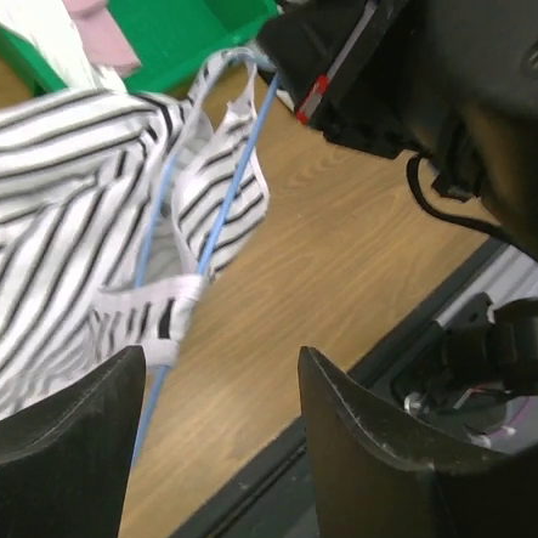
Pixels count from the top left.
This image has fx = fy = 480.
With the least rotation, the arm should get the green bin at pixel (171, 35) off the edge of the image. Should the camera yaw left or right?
right
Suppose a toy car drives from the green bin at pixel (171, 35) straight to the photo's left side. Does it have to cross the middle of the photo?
no
